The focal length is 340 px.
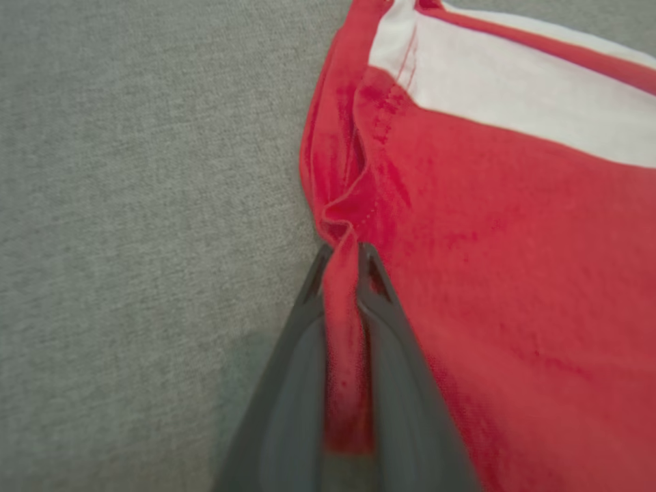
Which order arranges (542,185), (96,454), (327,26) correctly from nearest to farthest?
(96,454) → (542,185) → (327,26)

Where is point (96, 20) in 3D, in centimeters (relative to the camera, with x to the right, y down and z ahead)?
(-8.9, -8.6, 12.3)

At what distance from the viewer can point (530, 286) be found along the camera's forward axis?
0.092 m

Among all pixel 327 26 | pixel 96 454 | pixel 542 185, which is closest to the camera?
pixel 96 454

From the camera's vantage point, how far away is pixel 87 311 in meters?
0.090

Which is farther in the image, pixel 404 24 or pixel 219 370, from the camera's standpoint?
pixel 404 24

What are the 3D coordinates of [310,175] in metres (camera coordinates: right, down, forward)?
(-0.005, -0.022, 0.103)

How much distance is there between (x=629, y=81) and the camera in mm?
119

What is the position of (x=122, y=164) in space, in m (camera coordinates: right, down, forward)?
(-0.064, -0.025, 0.103)

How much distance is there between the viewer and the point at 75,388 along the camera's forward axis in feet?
0.278

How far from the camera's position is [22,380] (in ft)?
0.276

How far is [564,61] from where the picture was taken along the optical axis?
4.78 inches

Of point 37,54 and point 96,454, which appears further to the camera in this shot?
point 37,54

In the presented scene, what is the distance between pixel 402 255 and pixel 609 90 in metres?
0.107

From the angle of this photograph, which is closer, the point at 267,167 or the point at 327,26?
the point at 267,167

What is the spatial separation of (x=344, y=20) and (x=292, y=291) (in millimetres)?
110

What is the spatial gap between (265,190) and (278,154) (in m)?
0.014

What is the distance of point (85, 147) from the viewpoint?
0.104 metres

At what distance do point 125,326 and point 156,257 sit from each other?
0.78 inches

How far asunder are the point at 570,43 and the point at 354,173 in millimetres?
109

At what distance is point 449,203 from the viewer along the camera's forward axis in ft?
0.329

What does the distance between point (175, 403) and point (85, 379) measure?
24 mm

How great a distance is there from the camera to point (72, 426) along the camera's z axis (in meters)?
0.082
